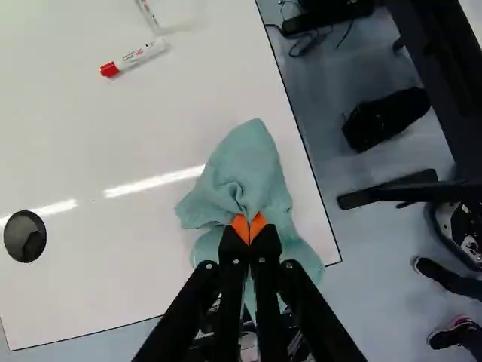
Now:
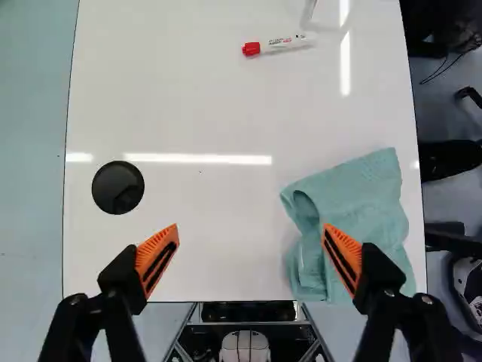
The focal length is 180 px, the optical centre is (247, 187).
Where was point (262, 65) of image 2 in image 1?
[127, 82]
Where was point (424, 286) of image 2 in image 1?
[337, 252]
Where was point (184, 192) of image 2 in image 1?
[82, 225]
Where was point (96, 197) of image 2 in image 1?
[9, 249]
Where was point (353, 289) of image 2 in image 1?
on the gripper
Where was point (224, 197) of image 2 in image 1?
[121, 219]
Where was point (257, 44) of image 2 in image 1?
[112, 64]
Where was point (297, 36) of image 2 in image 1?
[147, 45]
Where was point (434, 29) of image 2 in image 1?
out of view
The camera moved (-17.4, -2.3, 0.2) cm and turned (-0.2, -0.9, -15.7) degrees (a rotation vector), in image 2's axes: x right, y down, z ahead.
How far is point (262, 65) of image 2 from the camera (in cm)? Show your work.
In image 1: (127, 82)
Lens distortion: small
With the camera's turn undone = (127, 82) rotated by (0.2, 0.9, 15.7) degrees = (163, 54)
Parallax in x = 163 - 262 = -99 px
Pixels from centre = 163 - 247 = -84 px
Depth = (focal length * move right - pixels from centre * move ahead) / parallax = (180 * (-17.4) - (-84) * 0.2) / (-99) = (-3132 - (-16.8)) / (-99) = -3115.2 / (-99) = 31.5 cm
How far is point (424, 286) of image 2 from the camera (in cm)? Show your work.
In image 1: (337, 252)
Lens distortion: too large to triangulate
Estimated depth: about 28.6 cm
